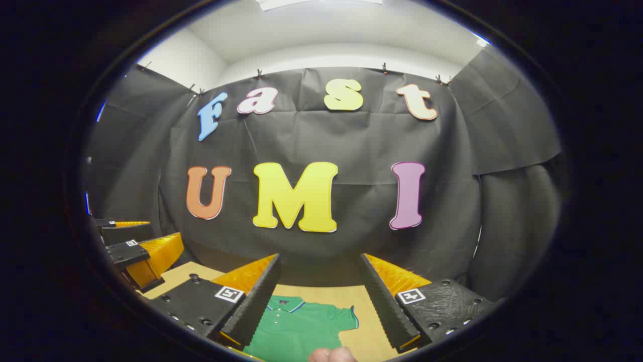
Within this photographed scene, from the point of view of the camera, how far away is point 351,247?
23.43 inches

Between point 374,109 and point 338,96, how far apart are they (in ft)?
0.69

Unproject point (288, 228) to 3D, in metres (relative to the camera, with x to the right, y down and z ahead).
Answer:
(-0.140, 0.196, 0.619)

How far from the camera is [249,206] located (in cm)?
64.1

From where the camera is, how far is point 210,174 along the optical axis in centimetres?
66.7

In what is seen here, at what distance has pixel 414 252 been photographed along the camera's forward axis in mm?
593

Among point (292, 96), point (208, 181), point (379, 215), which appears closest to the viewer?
point (379, 215)

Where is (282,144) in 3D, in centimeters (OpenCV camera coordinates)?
(-18.0, -21.0, 68.5)

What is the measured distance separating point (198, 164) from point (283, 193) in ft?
1.82

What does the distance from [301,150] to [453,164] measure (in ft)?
2.50

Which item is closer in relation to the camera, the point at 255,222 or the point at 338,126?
the point at 255,222

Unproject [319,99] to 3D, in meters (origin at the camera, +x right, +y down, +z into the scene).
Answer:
(-0.015, -0.520, 0.736)

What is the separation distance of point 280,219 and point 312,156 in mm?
331

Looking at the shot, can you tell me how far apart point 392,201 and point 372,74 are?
0.90 m

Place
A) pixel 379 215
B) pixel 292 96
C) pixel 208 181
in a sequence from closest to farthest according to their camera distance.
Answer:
pixel 379 215
pixel 208 181
pixel 292 96

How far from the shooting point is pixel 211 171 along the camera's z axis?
2.199ft

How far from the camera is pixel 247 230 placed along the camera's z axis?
621mm

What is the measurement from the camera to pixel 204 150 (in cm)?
69.7

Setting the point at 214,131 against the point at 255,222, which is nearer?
the point at 255,222

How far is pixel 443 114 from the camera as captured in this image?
0.63 meters

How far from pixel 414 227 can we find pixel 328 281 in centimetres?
47.7

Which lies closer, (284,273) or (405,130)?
(284,273)

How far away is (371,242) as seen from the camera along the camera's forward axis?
597 millimetres
